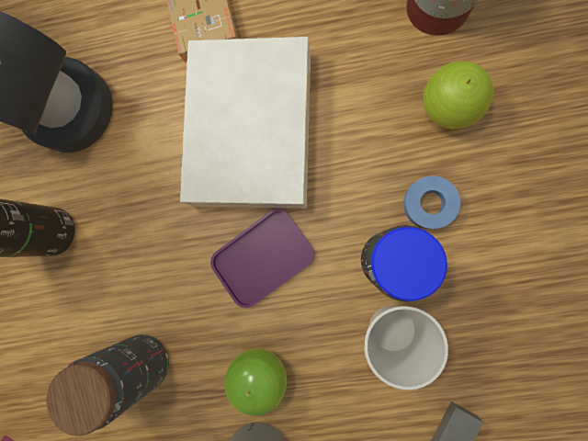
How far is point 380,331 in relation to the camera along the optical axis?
1.655ft

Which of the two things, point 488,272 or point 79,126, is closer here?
point 488,272

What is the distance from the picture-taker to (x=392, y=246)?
0.381m

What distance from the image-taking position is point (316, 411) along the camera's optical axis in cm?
51.0

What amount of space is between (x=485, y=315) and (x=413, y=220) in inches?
6.12

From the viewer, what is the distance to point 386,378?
0.415 metres

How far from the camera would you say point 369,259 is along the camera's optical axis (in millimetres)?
400

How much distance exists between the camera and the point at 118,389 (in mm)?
414

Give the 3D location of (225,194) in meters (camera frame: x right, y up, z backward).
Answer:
(-0.089, 0.034, -0.493)

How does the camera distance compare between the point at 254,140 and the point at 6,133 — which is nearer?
the point at 254,140

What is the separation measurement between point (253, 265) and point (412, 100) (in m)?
0.319

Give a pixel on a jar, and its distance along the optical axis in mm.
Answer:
(106, 384), 400 mm

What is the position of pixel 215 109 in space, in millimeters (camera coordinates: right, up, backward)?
(-104, 147, -504)

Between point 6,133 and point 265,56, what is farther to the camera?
point 6,133

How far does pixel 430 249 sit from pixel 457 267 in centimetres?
15.5

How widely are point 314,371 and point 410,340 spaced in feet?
0.440

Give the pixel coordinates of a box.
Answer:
(246, 123)

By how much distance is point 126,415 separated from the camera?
1.766 ft

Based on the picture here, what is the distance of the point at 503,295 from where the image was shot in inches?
19.48
